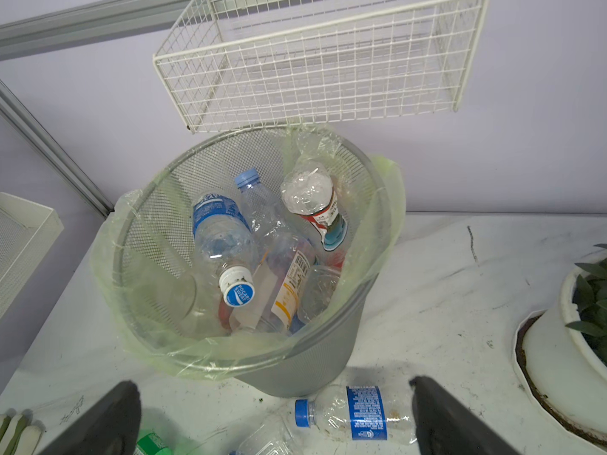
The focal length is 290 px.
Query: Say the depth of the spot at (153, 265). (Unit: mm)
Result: It's roughly 287 mm from the lens.
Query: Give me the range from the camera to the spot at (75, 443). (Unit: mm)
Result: About 62 mm from the camera.
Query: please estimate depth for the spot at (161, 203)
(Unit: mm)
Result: 322 mm from the camera.
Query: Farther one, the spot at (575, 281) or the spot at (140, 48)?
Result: The spot at (140, 48) is the more distant one.
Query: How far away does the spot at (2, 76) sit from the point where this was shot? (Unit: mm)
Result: Estimated at 467 mm.
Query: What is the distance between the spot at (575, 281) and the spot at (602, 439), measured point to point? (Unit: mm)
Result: Roughly 184 mm.
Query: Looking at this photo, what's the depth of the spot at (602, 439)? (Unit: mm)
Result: Maybe 368 mm.
